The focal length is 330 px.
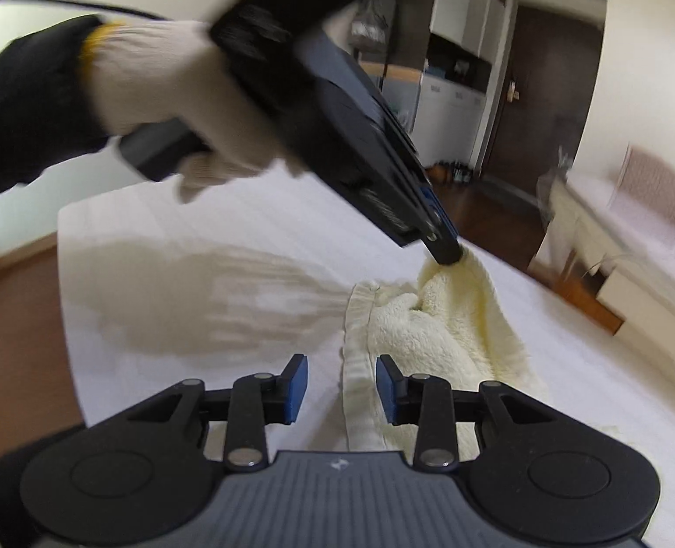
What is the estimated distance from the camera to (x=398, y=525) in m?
0.040

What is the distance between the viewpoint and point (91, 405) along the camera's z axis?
0.140 metres

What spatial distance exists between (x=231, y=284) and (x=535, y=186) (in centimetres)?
323.9

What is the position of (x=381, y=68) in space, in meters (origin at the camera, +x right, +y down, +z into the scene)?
(0.334, -1.580, 2.137)

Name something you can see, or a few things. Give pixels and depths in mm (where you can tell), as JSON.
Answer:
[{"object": "white table", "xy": [207, 235], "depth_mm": 304}, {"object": "pale yellow towel", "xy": [449, 323]}]

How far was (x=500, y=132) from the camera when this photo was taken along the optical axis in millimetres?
2826

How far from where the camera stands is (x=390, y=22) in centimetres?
188.1

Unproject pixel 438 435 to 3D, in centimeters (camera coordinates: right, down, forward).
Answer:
(2.2, 3.5, 6.2)

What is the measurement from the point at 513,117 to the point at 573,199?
10.292 feet

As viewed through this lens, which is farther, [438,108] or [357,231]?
[438,108]

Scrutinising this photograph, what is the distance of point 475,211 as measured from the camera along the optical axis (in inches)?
90.25

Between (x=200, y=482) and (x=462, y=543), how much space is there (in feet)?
0.149

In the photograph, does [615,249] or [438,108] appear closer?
[615,249]

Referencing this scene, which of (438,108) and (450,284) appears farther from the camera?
(438,108)

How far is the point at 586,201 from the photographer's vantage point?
33.1cm

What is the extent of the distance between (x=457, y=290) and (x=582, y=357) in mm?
163

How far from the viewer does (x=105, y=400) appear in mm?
146

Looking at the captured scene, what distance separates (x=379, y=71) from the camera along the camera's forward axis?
214.5 cm
